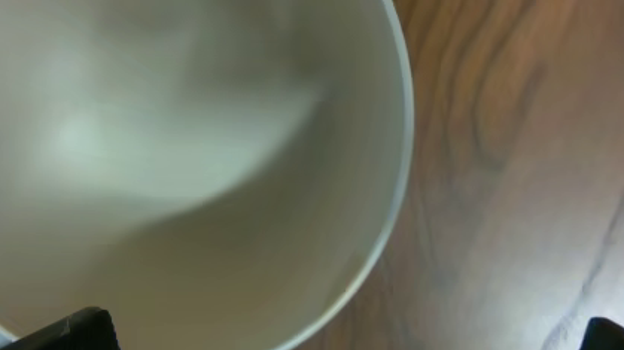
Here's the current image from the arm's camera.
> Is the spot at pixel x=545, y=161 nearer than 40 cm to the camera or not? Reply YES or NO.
YES
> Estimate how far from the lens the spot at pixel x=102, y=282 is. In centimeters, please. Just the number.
19.0
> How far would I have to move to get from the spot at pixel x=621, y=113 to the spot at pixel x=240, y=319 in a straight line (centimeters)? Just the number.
16.5
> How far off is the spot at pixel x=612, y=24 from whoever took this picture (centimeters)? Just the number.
17.7
